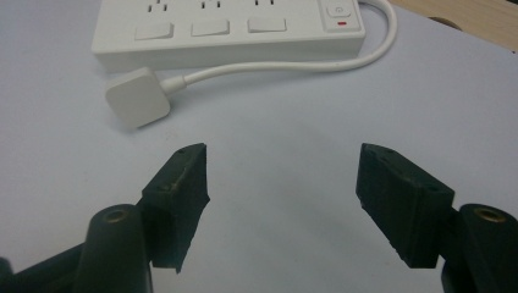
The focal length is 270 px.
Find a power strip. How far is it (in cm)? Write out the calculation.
Location: (155, 33)
Edge pixels: (94, 36), (364, 36)
Size in the image = 364 - 94 = 270 px
Physical size ≈ 21.1 cm
Distance = focal length × physical size / size in the image = 270 × 21.1 / 270 = 21.1 cm
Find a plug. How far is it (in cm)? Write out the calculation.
Location: (137, 100)
Edge pixels: (112, 109), (182, 79)
Size in the image = √((182 - 112)² + (109 - 79)²) = 76 px
Physical size ≈ 5.1 cm
Distance = focal length × physical size / size in the image = 270 × 5.1 / 76 = 18.1 cm
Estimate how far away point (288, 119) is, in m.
0.20
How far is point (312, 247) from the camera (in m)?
0.17
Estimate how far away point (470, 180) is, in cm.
18.0
